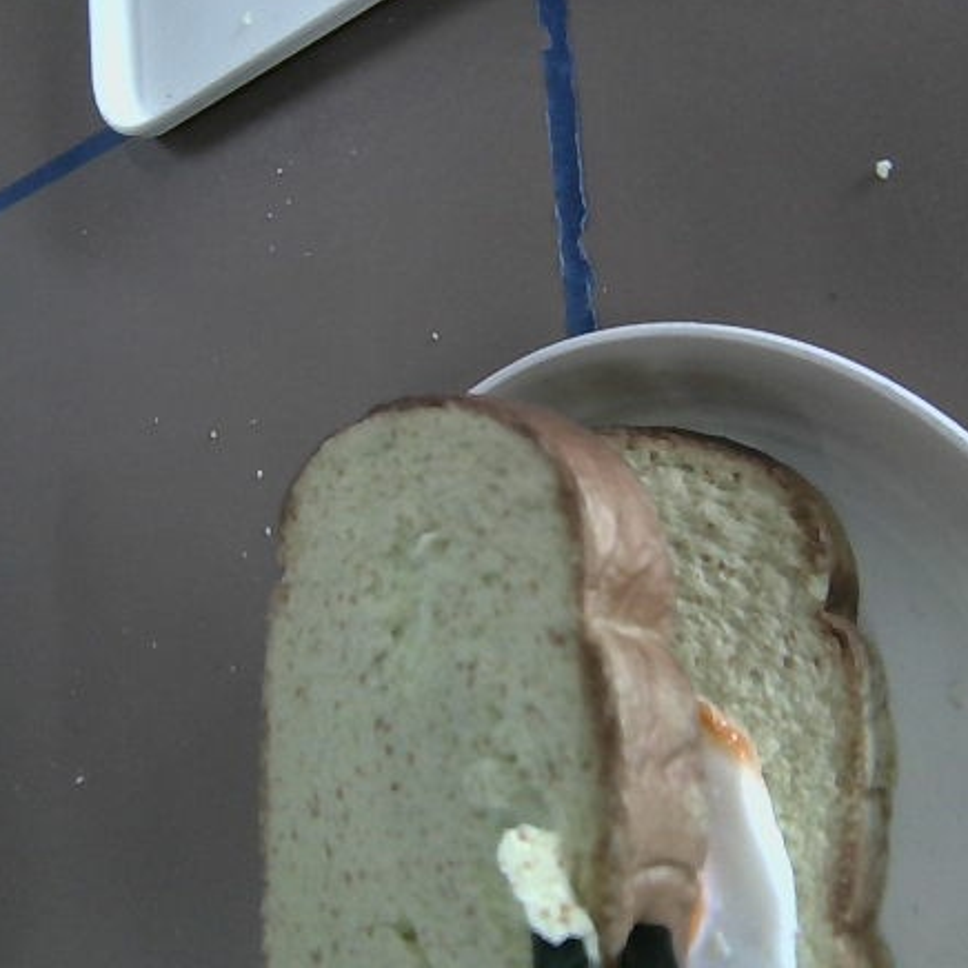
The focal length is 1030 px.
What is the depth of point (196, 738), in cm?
35.1
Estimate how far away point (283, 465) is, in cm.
33.3
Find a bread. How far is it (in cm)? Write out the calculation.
Position in the image: (771, 644)
Endpoints: (722, 706), (876, 655)
Apparent span = √((876 - 722)² + (706 - 655)²) = 162 px
True span ≈ 3.2 cm
Distance = focal length · true span / apparent span = 1030 · 3.2 / 162 = 20.3 cm
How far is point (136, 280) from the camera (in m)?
0.39
